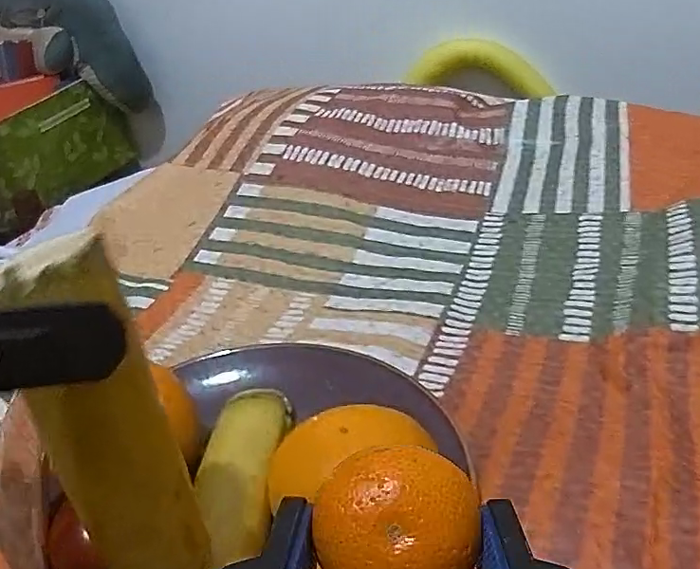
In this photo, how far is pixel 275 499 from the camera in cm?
19.5

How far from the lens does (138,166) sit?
1.708 m

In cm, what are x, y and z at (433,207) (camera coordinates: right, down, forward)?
(6.3, -5.9, 44.1)

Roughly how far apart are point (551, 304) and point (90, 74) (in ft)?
4.889

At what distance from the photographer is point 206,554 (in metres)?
0.172

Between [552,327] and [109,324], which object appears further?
[552,327]

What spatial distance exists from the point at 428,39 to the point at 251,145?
84.4 centimetres

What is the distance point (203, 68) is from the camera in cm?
144.6

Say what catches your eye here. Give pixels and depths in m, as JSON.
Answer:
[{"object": "striped patchwork cover", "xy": [646, 393], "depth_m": 0.255}, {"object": "grey pillow", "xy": [67, 23], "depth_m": 1.324}, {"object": "mandarin", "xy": [396, 527], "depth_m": 0.097}]

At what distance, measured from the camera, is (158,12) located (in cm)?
139.3

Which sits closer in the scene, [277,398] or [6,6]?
[277,398]

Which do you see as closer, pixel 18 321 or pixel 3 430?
pixel 18 321

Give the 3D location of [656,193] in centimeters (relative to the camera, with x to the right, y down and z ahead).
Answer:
(21.6, -7.2, 37.7)

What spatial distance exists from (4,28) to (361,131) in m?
1.502

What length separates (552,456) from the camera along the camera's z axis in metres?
0.231

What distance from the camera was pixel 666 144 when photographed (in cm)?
40.6

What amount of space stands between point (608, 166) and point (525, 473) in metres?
0.284

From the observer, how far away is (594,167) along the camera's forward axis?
41.8 cm
